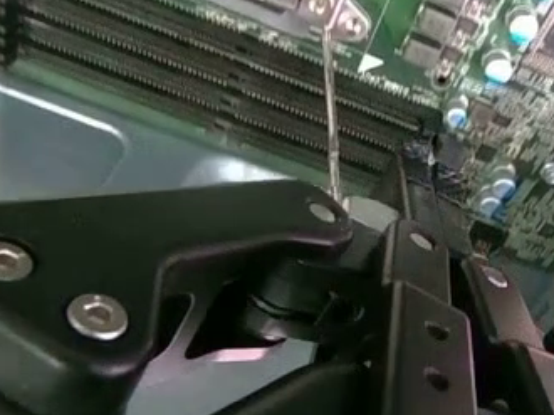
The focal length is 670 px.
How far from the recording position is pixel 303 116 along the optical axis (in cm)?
22.6

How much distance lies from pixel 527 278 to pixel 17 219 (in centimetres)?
20.8

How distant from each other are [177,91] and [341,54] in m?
0.057

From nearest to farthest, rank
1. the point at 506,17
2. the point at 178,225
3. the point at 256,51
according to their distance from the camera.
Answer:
1. the point at 178,225
2. the point at 506,17
3. the point at 256,51

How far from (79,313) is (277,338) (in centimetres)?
4.2

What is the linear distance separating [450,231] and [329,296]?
3.4cm

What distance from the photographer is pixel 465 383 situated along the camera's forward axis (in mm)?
80

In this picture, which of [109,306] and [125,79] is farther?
[125,79]

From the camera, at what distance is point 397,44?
20.5 centimetres

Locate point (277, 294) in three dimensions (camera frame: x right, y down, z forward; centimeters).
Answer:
(0.0, 1.4, 10.7)

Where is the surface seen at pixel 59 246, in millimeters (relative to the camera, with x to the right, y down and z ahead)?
(-25, 5, 81)

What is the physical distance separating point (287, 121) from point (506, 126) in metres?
0.073

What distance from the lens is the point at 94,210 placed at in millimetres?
89

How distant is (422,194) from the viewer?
0.138 metres

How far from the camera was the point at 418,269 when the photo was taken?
106 mm

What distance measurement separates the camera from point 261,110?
228 mm

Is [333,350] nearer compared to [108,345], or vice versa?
[108,345]

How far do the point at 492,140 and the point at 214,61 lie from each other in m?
0.095

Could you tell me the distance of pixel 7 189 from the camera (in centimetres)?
20.7

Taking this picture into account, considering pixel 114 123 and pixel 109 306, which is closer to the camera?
pixel 109 306

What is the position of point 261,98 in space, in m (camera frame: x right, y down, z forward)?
(-0.005, -0.036, 0.226)

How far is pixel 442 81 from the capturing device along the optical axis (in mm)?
208

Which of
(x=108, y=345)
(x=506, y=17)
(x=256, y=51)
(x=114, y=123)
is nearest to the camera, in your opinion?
(x=108, y=345)
